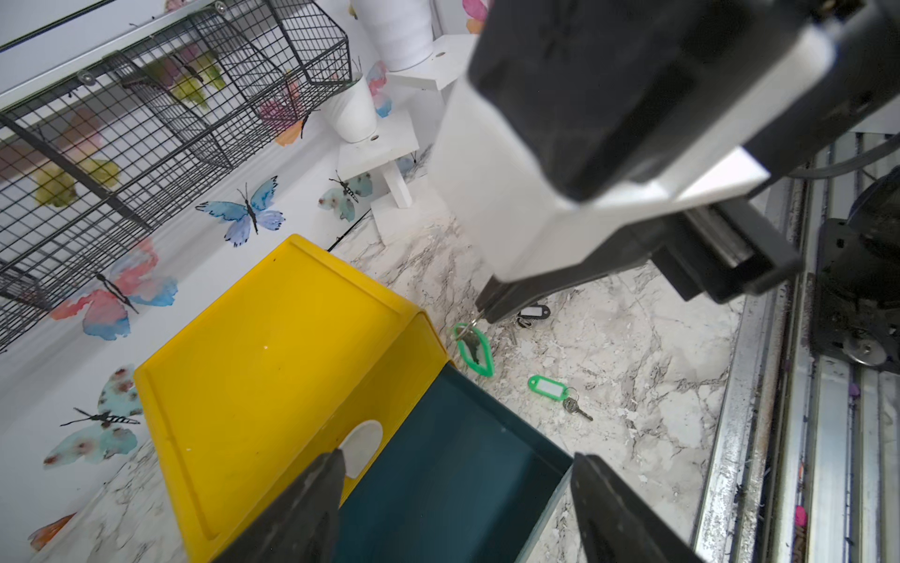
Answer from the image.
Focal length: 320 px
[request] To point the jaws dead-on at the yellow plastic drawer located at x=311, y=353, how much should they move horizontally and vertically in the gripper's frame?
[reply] It's 10.7 centimetres left and 6.0 centimetres down in the gripper's frame.
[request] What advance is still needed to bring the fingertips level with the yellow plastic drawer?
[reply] Close to 12.7 centimetres.
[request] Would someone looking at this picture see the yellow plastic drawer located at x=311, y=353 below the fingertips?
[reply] No.
